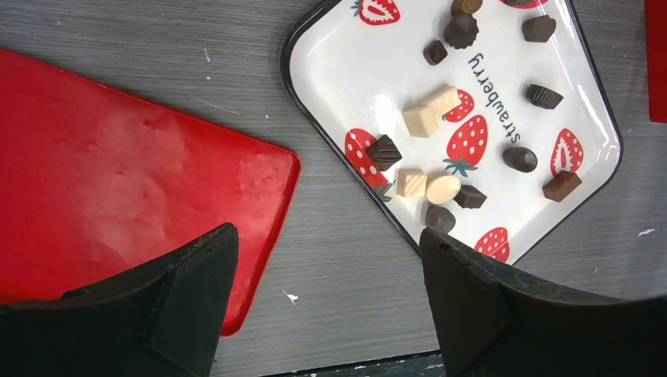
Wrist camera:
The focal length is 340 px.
Moving the chocolate at column 565, row 182 over to the white strawberry-print tray at column 359, row 75 requires a horizontal shift in the frame to the left.
Looking at the image, the chocolate at column 565, row 182 is positioned relative to the white strawberry-print tray at column 359, row 75 in this vertical direction: down.
